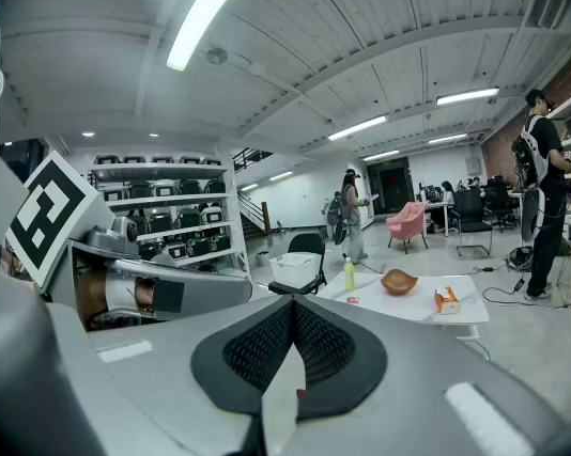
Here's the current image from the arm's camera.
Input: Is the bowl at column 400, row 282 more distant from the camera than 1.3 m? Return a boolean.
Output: false
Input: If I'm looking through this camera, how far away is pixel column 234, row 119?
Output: 2.55 m
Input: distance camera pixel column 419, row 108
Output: 2.18 m
